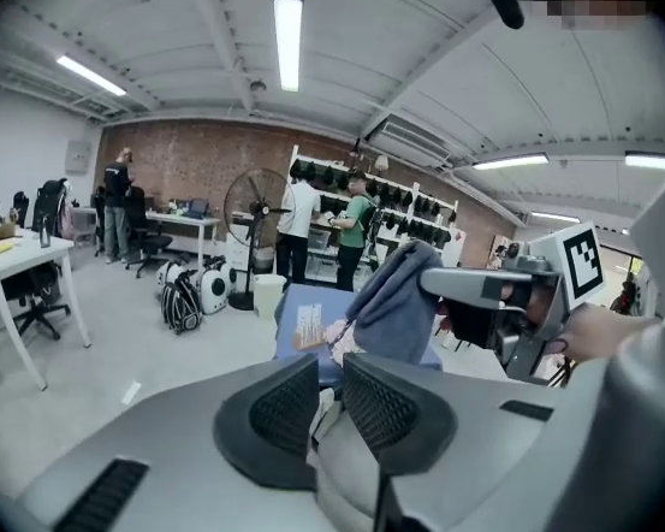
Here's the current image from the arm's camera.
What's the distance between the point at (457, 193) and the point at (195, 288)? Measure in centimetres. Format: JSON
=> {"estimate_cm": 507.5}
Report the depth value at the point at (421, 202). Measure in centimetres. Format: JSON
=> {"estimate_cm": 279.4}
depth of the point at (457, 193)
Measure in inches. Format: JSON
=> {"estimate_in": 141.4}
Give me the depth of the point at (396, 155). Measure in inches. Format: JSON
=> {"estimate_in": 121.1}
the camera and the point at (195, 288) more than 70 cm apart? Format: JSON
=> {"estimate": true}
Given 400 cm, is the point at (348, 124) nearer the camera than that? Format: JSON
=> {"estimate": true}
